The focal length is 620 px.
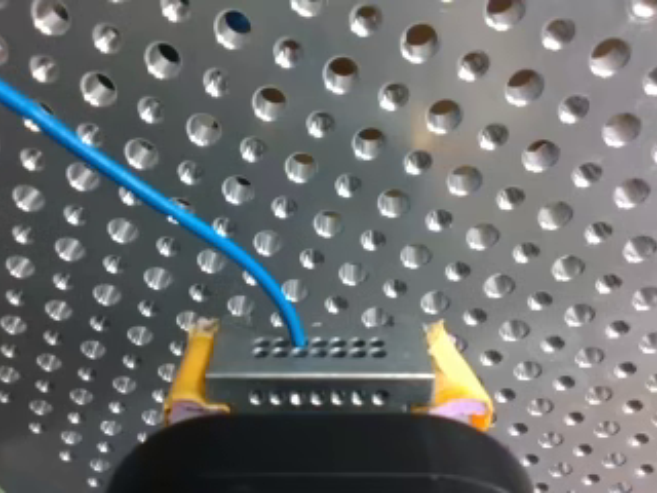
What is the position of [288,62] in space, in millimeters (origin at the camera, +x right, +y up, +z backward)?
(-10, 46, -156)

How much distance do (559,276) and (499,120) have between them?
0.057 metres

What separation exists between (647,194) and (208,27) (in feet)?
0.407

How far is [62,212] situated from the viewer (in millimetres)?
185

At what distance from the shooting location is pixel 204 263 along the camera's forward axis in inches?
7.68

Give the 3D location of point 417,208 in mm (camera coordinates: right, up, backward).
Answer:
(26, 11, -178)

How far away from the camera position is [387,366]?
108 millimetres

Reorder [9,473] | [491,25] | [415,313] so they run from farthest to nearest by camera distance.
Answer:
[9,473]
[415,313]
[491,25]

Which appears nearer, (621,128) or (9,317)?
(621,128)

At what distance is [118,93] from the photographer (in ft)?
0.529

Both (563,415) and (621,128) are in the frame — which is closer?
(621,128)

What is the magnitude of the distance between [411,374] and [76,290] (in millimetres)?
138

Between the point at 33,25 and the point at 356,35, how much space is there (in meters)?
0.079

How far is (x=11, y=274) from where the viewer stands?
0.657 ft

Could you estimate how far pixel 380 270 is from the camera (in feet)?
0.629

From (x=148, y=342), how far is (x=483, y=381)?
0.119 meters

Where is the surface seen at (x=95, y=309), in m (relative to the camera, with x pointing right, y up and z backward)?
(-0.079, -0.021, -0.208)

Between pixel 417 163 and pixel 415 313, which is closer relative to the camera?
pixel 417 163

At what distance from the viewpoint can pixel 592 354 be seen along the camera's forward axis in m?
0.212

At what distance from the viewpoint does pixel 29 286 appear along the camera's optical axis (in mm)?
203

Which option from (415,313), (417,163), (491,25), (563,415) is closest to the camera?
(491,25)

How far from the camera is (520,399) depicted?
0.223 m

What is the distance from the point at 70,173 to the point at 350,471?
136 mm
